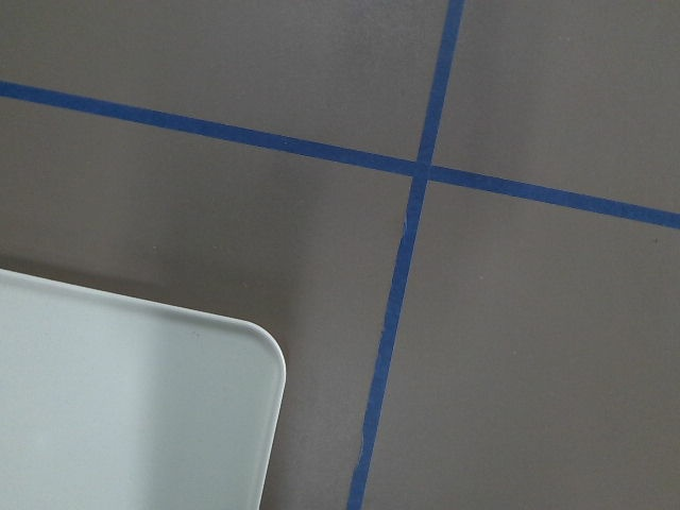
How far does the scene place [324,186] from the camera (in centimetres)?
33.1

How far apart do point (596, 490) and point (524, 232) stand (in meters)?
0.186

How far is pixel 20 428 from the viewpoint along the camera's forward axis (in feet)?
1.082

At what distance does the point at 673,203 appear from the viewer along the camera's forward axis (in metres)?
0.332

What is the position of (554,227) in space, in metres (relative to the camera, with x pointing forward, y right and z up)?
(0.332, 0.145, 0.017)

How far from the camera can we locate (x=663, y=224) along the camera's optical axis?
0.332m

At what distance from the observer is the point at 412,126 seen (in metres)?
0.330

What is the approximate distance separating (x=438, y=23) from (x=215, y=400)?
0.963 feet

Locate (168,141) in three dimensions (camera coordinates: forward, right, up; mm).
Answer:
(329, -115, 75)

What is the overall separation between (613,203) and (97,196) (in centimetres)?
34.9

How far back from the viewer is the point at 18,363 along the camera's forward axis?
329mm

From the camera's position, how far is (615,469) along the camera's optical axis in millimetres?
337

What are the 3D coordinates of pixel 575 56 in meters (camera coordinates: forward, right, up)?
(0.329, 0.158, 0.132)

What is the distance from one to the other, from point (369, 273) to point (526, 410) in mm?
143

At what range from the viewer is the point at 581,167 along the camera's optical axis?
13.03 inches

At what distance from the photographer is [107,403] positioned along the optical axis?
33.0 cm

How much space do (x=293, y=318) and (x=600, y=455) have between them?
0.759ft

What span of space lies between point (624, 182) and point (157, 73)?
0.323 meters
